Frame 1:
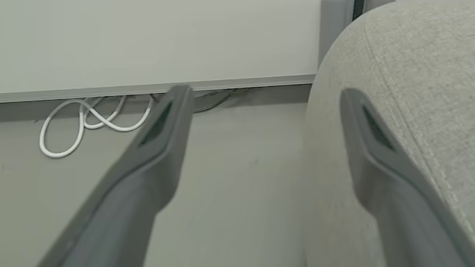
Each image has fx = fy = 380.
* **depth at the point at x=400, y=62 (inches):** 8.9
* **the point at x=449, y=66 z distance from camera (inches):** 8.0
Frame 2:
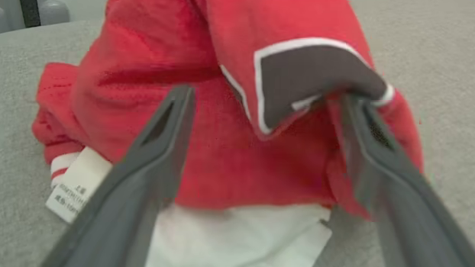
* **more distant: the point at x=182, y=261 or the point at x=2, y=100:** point at x=2, y=100
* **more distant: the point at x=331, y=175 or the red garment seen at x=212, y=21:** point at x=331, y=175
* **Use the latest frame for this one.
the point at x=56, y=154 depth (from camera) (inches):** 7.5
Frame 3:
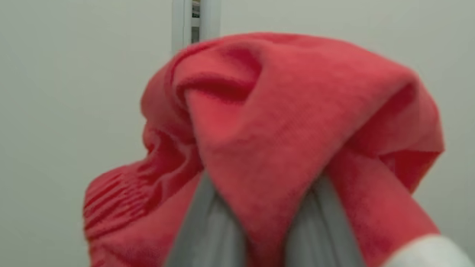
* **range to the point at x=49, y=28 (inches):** 22.0
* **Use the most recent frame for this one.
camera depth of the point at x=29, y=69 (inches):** 22.3
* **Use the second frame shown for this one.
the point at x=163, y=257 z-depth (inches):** 5.8
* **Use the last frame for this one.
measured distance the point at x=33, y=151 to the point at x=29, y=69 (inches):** 4.9
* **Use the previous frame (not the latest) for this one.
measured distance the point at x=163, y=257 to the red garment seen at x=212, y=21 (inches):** 3.4
